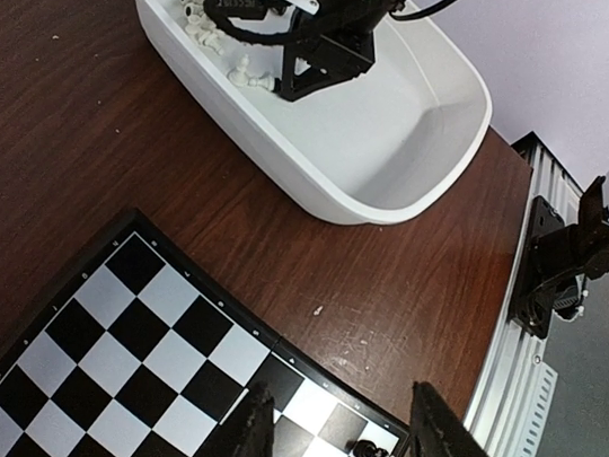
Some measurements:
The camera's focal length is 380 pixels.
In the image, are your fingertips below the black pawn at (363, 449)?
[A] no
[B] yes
[A]

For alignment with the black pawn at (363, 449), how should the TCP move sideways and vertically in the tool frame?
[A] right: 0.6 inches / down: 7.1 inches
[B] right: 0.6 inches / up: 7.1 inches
[A]

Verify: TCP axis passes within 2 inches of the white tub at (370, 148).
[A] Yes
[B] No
[A]

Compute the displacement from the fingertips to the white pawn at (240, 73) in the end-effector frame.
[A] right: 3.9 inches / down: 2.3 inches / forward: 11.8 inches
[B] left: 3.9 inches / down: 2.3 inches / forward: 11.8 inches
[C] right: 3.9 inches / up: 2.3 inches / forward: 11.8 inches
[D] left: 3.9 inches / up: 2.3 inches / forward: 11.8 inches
[D]

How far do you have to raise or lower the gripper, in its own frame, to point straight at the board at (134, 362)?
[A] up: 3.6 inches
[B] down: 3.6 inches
[B]

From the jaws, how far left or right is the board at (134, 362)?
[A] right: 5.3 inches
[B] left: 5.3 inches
[B]

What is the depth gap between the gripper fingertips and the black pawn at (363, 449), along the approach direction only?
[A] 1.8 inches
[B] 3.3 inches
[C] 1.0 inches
[B]

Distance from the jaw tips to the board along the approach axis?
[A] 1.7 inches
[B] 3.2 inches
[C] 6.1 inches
[B]

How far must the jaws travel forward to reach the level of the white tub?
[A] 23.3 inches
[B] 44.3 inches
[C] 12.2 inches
[C]

